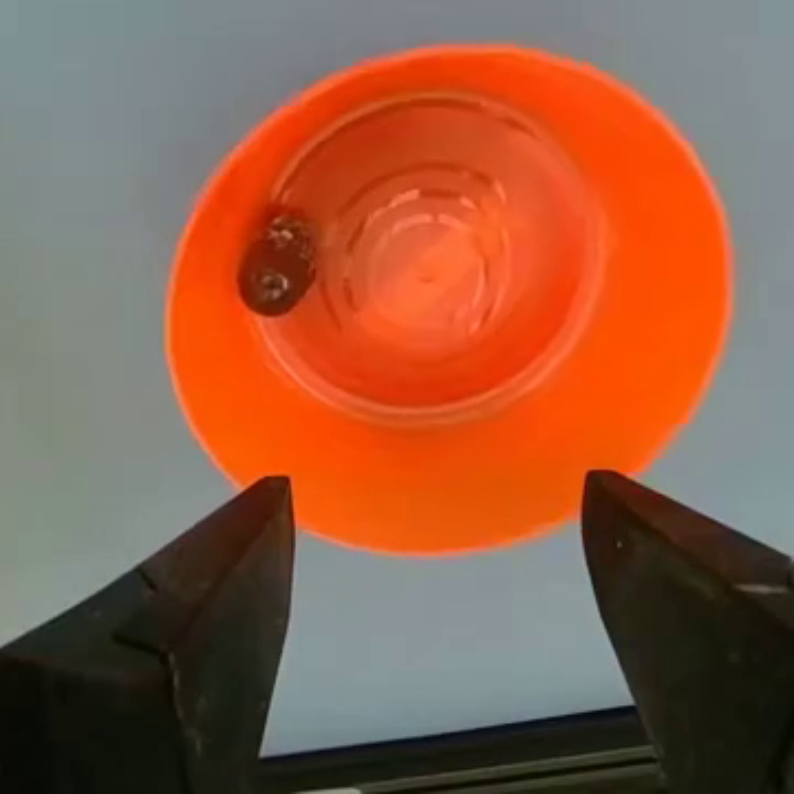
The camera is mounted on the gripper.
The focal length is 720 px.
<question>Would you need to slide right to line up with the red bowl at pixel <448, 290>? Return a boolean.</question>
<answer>True</answer>
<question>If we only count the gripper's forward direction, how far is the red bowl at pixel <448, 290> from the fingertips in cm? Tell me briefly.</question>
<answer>9.1 centimeters.</answer>
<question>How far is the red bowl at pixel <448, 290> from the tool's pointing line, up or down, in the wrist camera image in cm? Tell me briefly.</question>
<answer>Around 1.5 centimeters up, I think.</answer>
